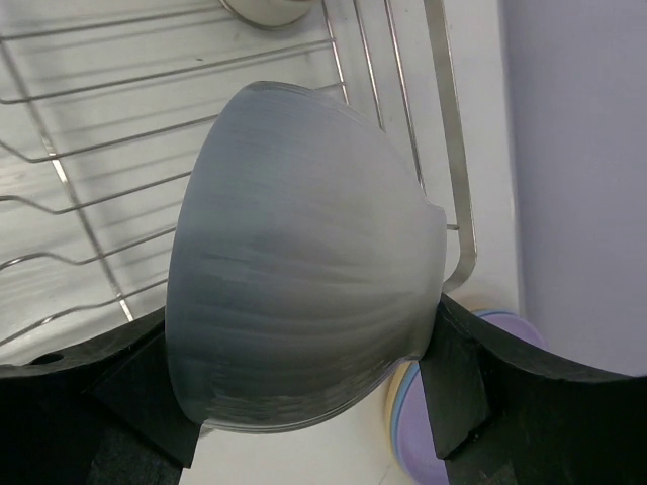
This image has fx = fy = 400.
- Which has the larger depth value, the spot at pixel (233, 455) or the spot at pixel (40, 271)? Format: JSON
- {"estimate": "spot at pixel (233, 455)"}
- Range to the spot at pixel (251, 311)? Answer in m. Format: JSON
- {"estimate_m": 0.085}
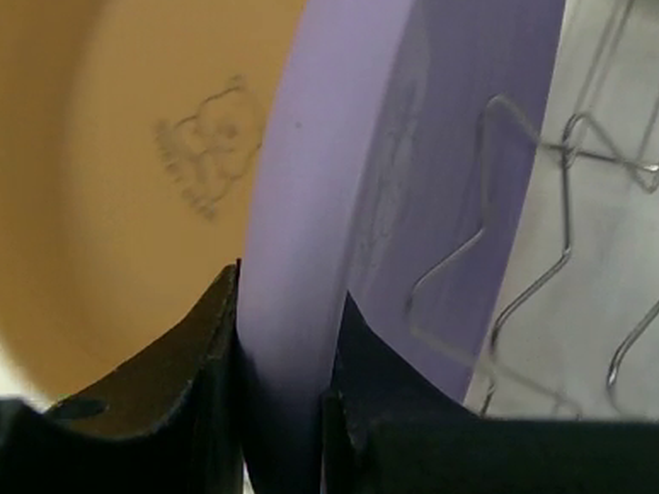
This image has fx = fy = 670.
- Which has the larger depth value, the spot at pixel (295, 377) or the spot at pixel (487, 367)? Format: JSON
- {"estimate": "spot at pixel (487, 367)"}
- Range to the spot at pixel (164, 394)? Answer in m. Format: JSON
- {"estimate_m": 0.083}
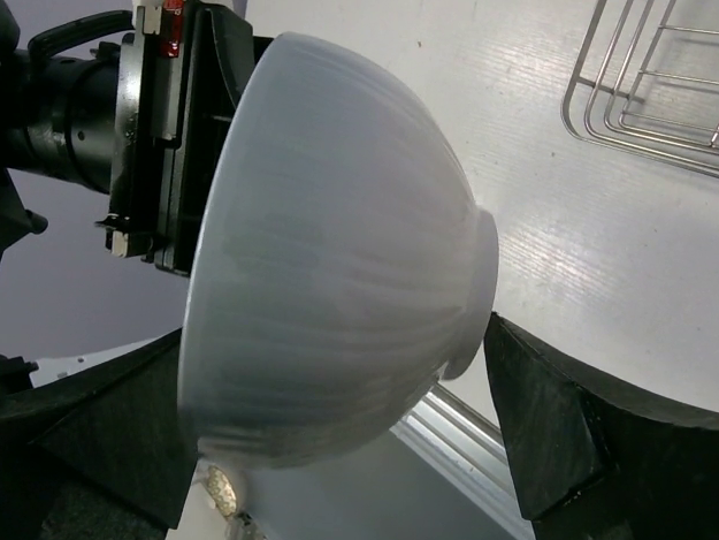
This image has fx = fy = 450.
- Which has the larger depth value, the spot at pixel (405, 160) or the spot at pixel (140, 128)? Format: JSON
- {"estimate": "spot at pixel (140, 128)"}
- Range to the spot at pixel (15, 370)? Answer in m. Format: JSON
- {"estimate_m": 0.398}
